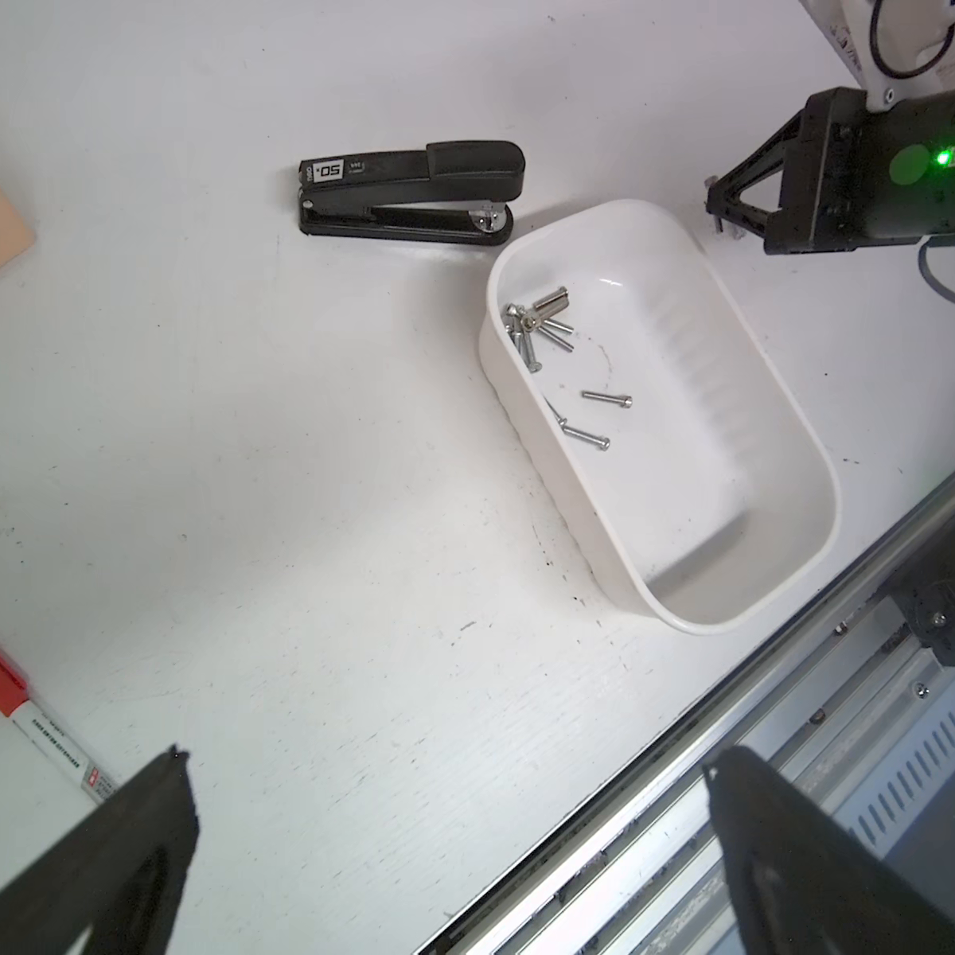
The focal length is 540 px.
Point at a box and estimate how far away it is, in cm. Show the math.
Location: (711, 479)
Edge pixels: (542, 481), (765, 355)
Span in pixels = √((765 - 542)² + (481 - 355)²) = 256 px
Real span ≈ 16.7 cm
Depth = focal length · real span / span in pixels = 540 · 16.7 / 256 = 35.2 cm
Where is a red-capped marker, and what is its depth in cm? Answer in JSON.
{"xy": [27, 710], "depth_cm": 26.6}
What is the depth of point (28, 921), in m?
0.060
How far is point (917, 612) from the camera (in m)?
0.396
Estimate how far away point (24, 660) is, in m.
0.274
